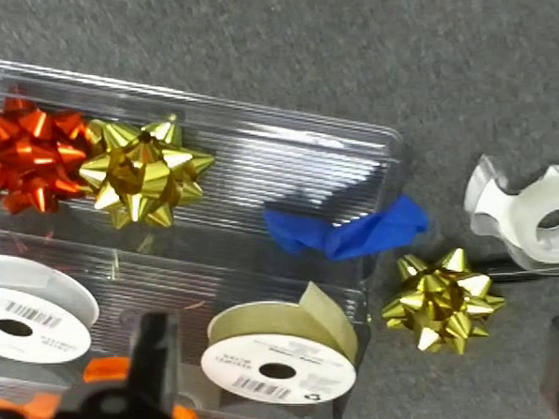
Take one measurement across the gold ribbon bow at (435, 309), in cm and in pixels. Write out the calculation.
Actual size ≈ 6.1 cm
Opposite edges: (416, 345), (465, 257)
Size in pixels = √((465 - 416)² + (345 - 257)²) = 101 px
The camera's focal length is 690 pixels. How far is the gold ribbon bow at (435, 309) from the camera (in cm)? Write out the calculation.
Depth = focal length · actual size / size in pixels = 690 · 6.1 / 101 = 41.7 cm
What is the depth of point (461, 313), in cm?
39.9
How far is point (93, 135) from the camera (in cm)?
35.7
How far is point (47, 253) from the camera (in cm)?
37.7
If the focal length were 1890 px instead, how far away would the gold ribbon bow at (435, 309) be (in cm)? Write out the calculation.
Depth = focal length · actual size / size in pixels = 1890 · 6.1 / 101 = 114.1 cm
